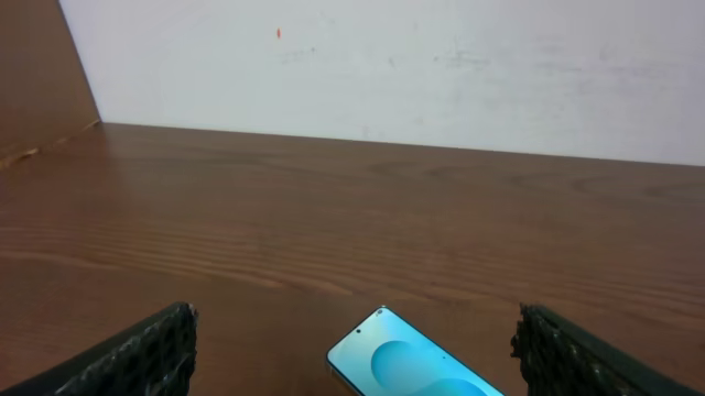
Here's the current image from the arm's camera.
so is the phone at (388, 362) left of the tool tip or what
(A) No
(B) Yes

A

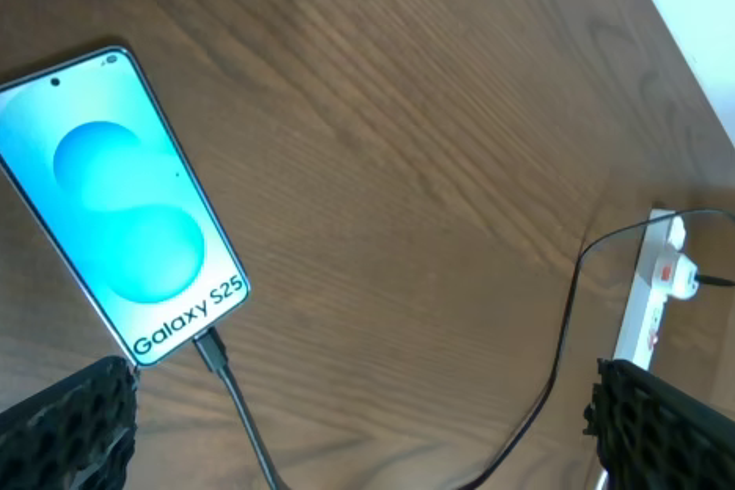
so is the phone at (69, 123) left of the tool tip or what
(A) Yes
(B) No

A

